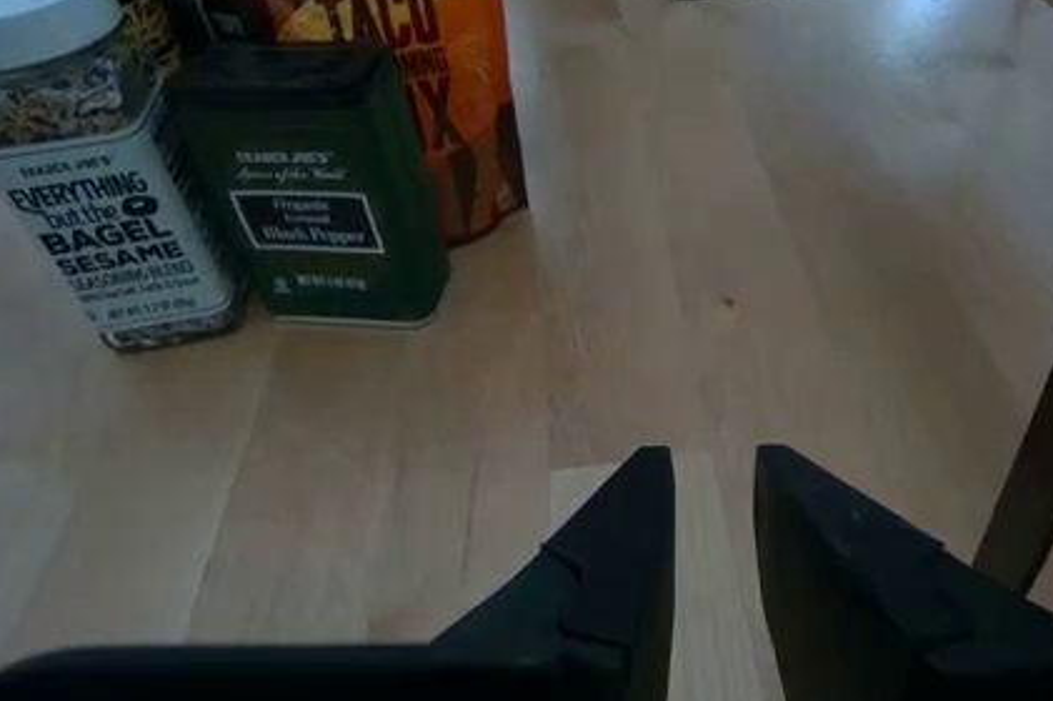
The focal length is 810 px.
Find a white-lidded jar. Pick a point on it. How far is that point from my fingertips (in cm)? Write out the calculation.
Where the fingertips would meet: at (714, 479), depth ≈ 10.9 cm
White-lidded jar: at (61, 123), depth ≈ 20.7 cm
Ahead = object depth - fingertip depth = 20.7 - 10.9 = 9.8 cm
Right of the fingertips ≈ -15.9 cm
Down from the fingertips ≈ -7.5 cm
Distance = √(ahead² + right² + down²) = √(9.8² + (-15.9)² + (-7.5)²) = 20.1 cm
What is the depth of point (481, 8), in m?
0.256
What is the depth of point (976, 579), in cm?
6.8
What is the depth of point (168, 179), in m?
0.226
